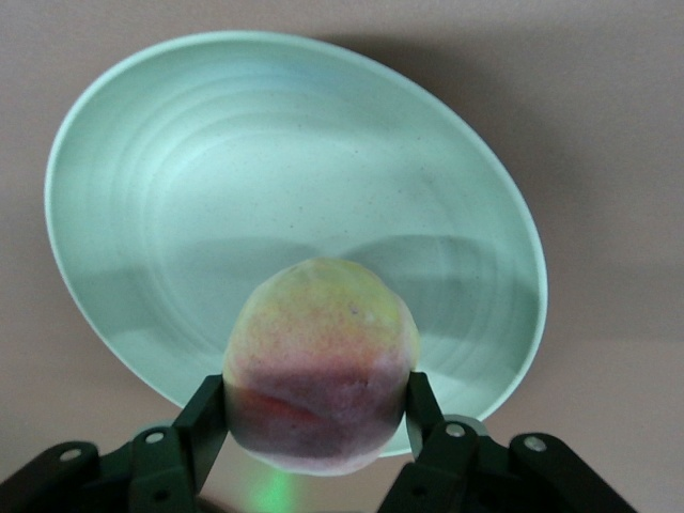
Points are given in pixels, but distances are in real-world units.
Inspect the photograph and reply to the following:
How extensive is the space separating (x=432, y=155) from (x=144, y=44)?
0.404ft

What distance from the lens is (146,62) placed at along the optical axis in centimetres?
13.3

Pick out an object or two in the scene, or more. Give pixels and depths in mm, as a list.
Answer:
- peach [321, 363]: 128 mm

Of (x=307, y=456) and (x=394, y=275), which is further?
(x=394, y=275)

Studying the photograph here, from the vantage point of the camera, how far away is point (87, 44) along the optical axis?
169mm

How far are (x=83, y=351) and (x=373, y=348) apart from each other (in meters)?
0.238

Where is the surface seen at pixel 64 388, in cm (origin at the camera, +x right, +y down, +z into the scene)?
(-21.0, 9.8, 30.7)

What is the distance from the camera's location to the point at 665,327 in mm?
180

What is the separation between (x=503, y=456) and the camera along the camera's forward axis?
0.358ft

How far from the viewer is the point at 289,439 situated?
0.422 ft

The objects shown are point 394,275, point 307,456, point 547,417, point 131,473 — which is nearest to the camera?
point 131,473

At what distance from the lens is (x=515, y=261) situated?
0.159 meters

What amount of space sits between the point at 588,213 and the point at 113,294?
232 mm

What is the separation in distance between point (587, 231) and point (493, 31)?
0.086 meters

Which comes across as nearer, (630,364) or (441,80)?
(441,80)

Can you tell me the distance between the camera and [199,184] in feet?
0.608

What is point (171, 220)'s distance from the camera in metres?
0.198

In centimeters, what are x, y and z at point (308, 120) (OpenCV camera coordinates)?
(-1.4, -5.3, 15.9)
